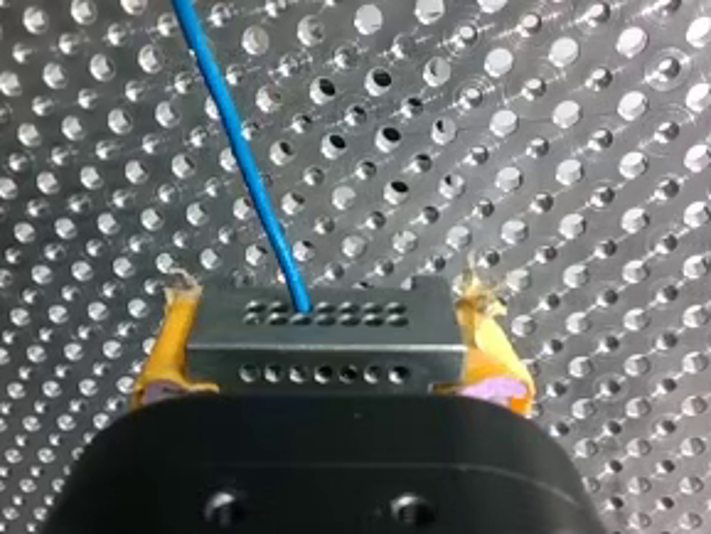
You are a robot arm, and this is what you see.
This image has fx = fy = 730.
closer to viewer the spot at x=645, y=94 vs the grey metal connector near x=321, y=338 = grey metal connector near x=321, y=338
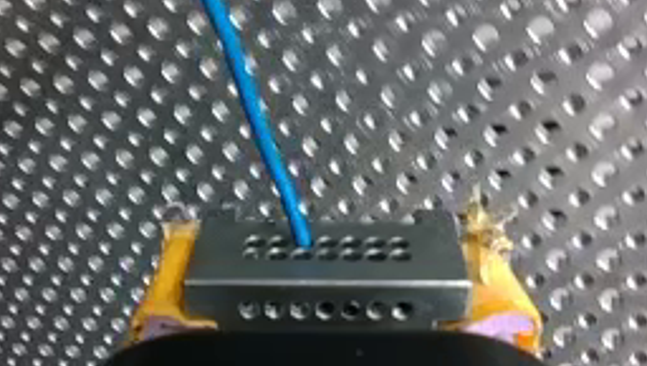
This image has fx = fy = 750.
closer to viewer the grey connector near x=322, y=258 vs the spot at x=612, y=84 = grey connector near x=322, y=258
